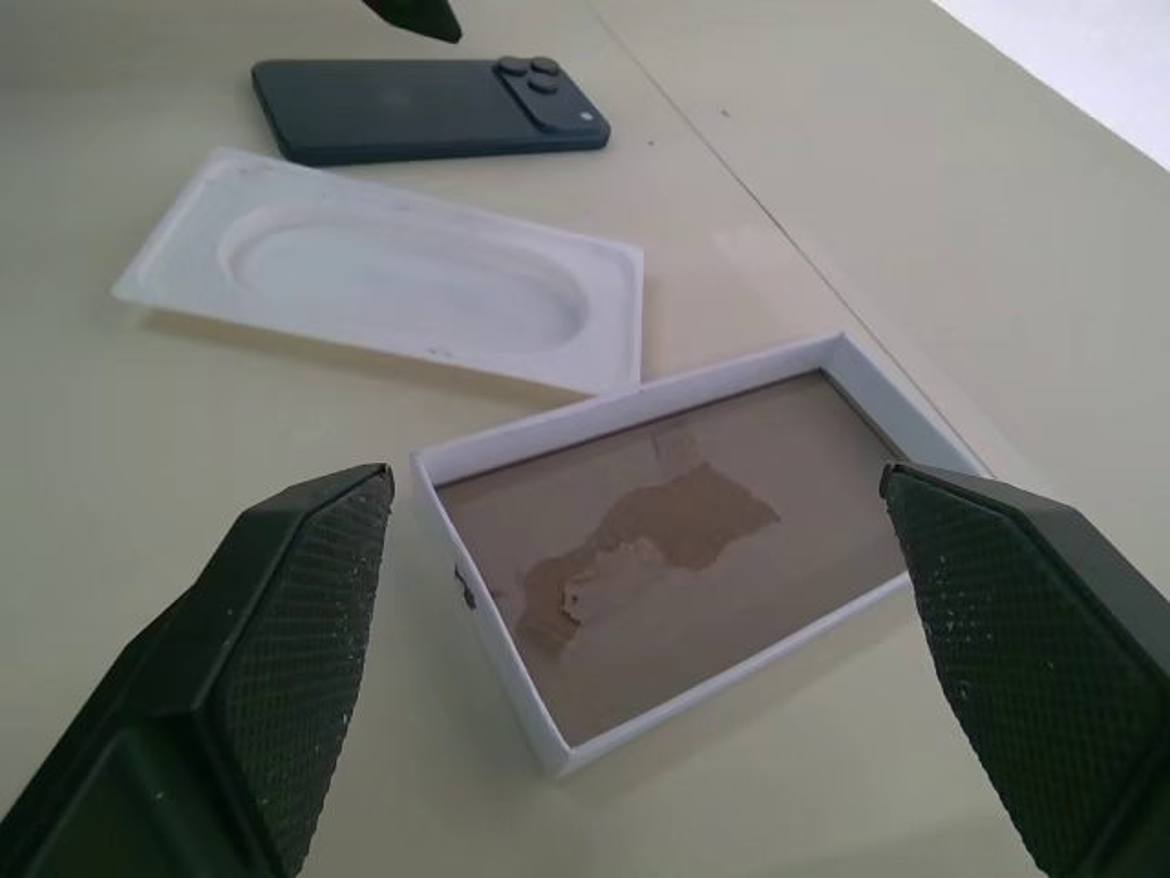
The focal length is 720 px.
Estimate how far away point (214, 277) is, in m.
0.253
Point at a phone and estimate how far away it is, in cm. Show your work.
Position in the image: (498, 99)
Endpoints: (266, 113), (597, 108)
Apparent span = sqrt((597 - 266)**2 + (113 - 108)**2) = 331 px
Actual span ~ 16.4 cm
Depth = focal length * actual span / apparent span = 720 * 16.4 / 331 = 35.7 cm
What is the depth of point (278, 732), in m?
0.064
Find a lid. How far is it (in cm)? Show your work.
Position in the image: (278, 246)
Endpoints: (161, 221), (640, 317)
Apparent span = sqrt((640 - 161)**2 + (317 - 221)**2) = 489 px
Actual span ~ 18.1 cm
Depth = focal length * actual span / apparent span = 720 * 18.1 / 489 = 26.7 cm
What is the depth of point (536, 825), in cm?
16.1
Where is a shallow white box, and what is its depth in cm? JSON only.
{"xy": [920, 434], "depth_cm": 26.9}
